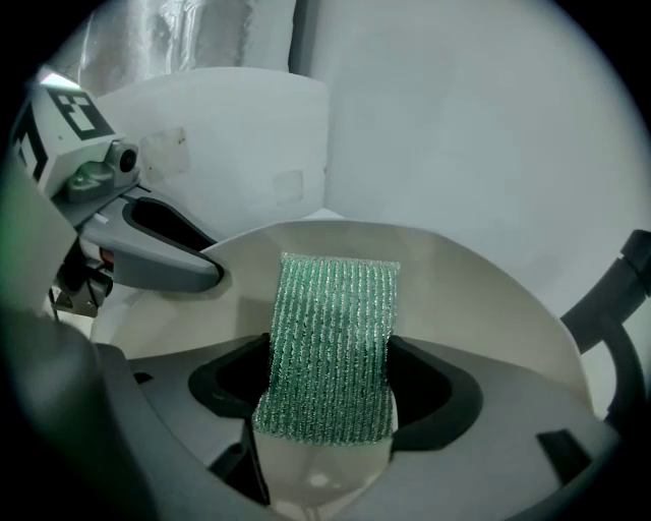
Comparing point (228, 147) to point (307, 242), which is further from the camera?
point (228, 147)

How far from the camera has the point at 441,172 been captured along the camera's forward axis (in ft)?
0.488

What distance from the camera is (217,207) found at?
178 millimetres

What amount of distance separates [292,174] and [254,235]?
164 mm

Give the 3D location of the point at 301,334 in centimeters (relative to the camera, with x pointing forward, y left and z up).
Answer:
(8.0, 1.4, -4.2)

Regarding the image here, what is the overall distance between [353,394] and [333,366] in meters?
0.020

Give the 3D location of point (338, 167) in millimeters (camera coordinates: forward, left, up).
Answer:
(261, -21, 173)

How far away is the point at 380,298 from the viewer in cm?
8.9

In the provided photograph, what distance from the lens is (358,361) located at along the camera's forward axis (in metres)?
0.074

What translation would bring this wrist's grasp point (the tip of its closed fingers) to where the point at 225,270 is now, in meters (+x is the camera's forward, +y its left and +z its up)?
(0.006, 0.077, 0.044)

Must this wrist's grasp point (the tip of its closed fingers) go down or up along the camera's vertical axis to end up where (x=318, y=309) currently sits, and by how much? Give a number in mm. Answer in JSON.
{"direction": "up", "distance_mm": 24}

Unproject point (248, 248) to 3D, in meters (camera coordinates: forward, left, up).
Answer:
(0.119, 0.065, 0.009)

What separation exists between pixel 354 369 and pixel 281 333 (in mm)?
45

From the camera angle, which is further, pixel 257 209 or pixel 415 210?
pixel 257 209

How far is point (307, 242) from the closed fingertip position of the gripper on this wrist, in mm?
70

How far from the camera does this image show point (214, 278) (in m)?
0.101

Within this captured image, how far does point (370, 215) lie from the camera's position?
0.253 meters

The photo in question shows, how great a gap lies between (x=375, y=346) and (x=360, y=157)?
0.264 meters

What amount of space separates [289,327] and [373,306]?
0.050 metres

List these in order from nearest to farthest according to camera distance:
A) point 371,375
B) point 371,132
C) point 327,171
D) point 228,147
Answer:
point 371,375 < point 228,147 < point 371,132 < point 327,171

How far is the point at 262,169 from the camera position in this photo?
0.195 meters

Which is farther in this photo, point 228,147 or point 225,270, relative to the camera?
point 228,147

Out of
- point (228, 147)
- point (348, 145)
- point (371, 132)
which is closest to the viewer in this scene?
point (228, 147)

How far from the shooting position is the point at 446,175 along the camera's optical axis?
14.7 cm

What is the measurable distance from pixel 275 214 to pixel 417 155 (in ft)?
0.770

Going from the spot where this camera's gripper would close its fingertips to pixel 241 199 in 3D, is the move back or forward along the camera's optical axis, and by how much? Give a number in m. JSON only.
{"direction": "forward", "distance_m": 0.092}

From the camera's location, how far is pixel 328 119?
0.692ft
